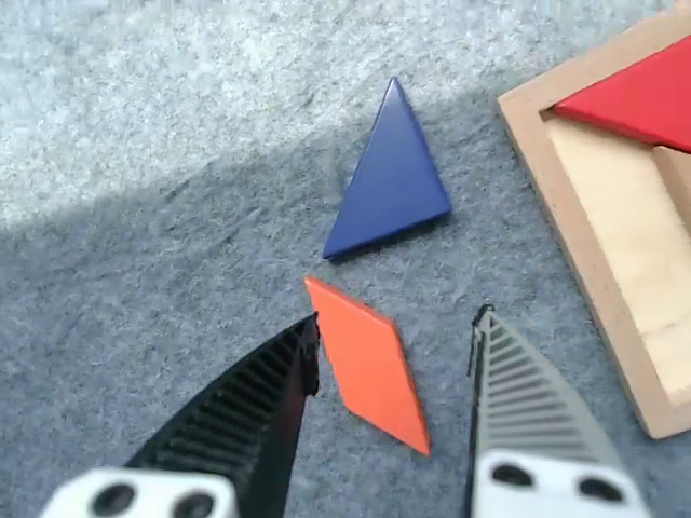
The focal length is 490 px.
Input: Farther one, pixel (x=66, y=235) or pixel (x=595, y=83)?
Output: It would be pixel (x=66, y=235).
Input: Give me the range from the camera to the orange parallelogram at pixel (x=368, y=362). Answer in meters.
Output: Looks like 0.168 m.
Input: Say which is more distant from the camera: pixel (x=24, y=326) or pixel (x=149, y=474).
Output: Pixel (x=24, y=326) is further away.
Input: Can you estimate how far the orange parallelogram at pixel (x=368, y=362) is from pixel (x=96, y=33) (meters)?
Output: About 0.154 m, straight-line.
